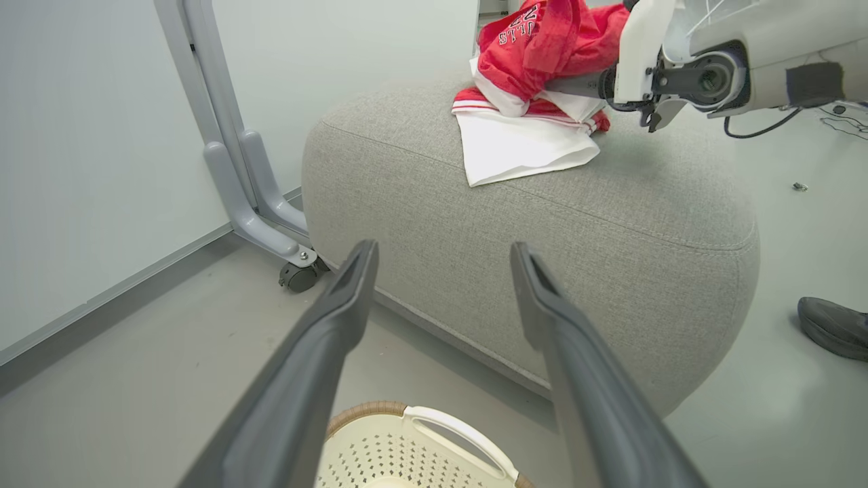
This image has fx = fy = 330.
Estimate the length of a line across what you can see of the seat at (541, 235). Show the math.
Actual span ≈ 55.7 cm
Edges: (302, 173), (755, 292)
Apparent span = √((755 - 302)² + (292 - 173)²) = 468 px
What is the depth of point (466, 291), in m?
0.41
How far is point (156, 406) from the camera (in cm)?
47.7
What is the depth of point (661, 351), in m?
0.32
